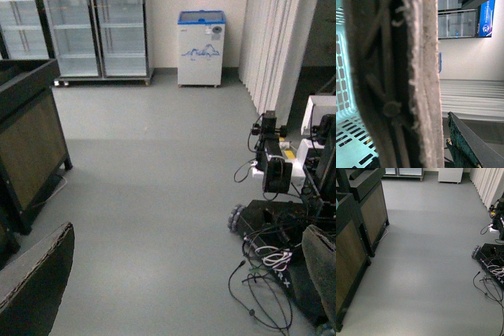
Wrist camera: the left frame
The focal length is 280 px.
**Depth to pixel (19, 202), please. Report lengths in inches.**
About 50.4 inches

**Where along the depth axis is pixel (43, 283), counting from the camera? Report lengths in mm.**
About 78 millimeters

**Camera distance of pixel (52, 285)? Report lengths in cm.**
About 8.3 centimeters

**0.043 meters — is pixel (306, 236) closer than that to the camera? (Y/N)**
N

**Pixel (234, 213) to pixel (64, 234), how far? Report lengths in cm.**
About 115.6 centimeters

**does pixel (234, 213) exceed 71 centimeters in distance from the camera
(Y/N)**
Y

